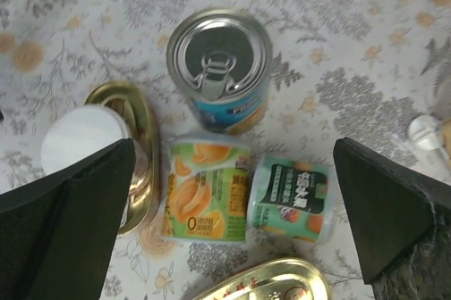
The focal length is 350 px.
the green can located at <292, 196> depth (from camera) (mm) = 283
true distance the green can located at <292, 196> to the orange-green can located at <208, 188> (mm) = 68
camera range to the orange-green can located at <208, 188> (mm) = 283
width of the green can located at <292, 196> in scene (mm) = 66
